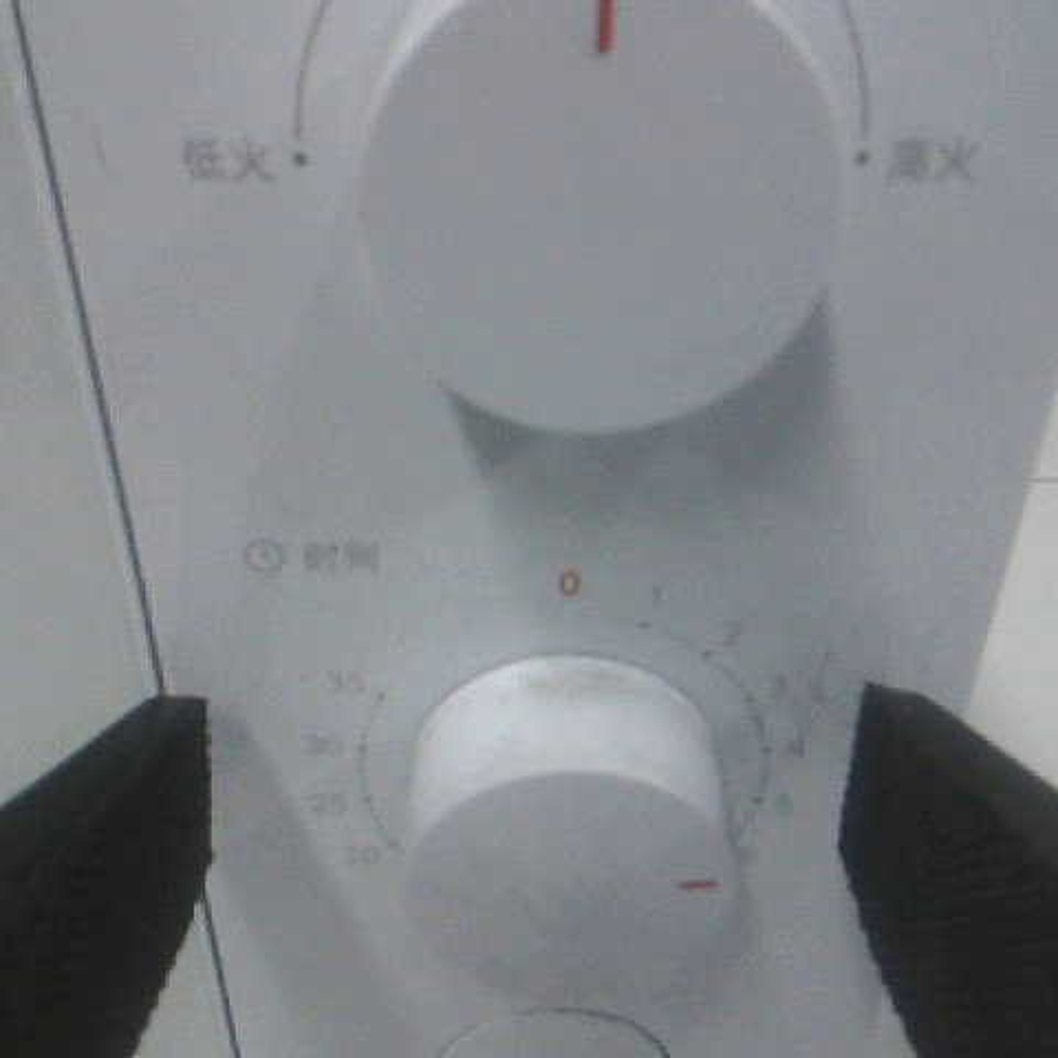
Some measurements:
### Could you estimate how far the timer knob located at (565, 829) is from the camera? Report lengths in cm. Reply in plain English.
Measured from the camera, the timer knob located at (565, 829) is 11.4 cm away.

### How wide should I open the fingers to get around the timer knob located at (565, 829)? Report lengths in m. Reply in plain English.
The timer knob located at (565, 829) has a width of 0.034 m.

